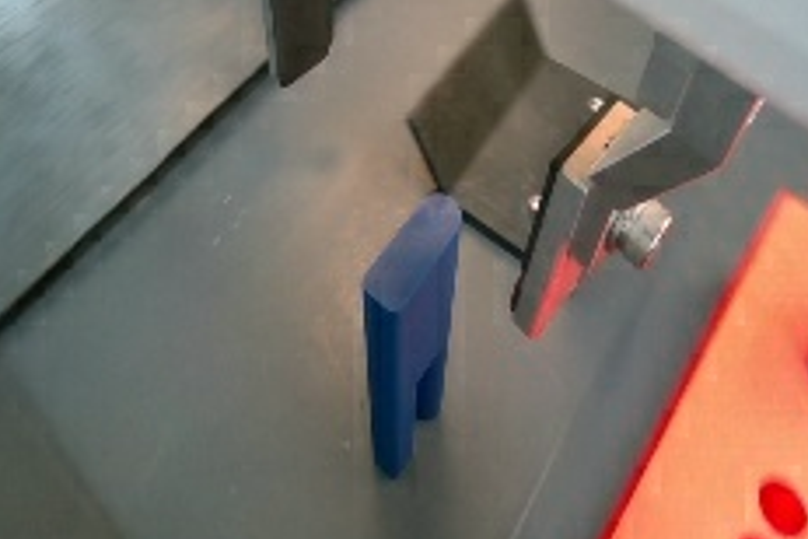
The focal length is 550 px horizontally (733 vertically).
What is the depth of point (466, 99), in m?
0.32
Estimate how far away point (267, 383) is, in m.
0.27
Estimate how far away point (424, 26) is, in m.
0.39
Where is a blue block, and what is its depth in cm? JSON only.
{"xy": [407, 295], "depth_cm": 16.5}
